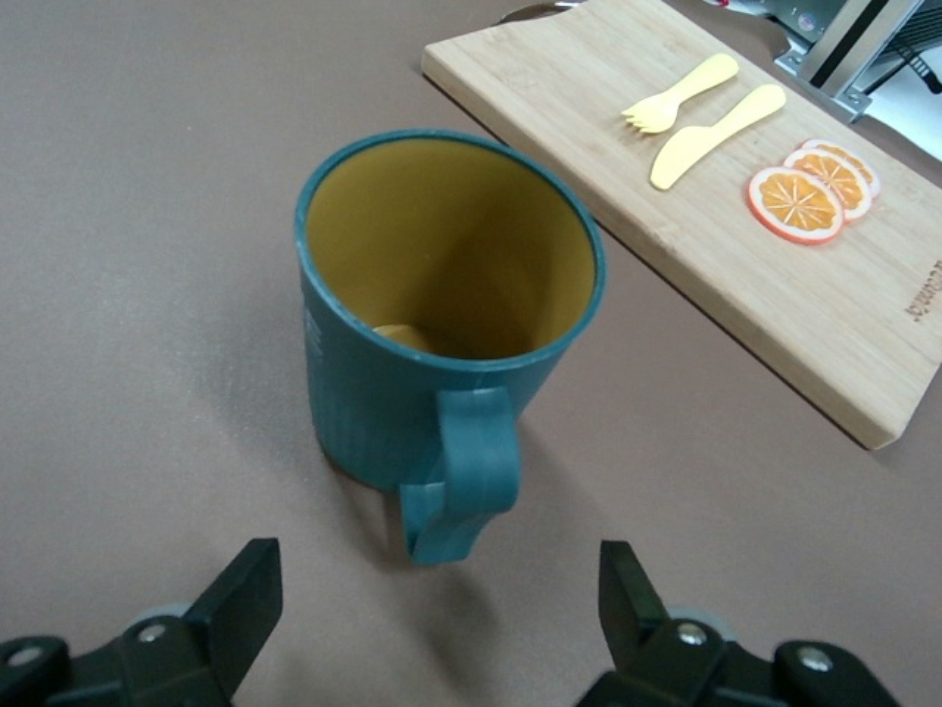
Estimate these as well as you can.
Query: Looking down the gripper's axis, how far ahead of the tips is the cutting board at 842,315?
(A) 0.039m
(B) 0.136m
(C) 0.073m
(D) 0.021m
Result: (B)
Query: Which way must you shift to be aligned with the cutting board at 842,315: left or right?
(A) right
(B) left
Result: (A)
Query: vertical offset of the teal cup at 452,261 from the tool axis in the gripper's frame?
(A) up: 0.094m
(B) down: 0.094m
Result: (A)
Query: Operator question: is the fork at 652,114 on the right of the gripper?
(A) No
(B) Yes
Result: (B)
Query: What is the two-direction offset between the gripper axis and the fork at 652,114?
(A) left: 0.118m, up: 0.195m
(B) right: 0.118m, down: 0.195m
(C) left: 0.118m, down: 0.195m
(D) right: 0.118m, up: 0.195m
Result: (D)
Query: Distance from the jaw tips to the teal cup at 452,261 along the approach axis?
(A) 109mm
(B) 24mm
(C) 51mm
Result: (C)
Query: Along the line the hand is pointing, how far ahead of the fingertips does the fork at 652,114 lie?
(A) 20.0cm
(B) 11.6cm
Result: (A)
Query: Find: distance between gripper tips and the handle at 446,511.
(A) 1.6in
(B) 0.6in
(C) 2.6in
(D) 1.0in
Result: (A)
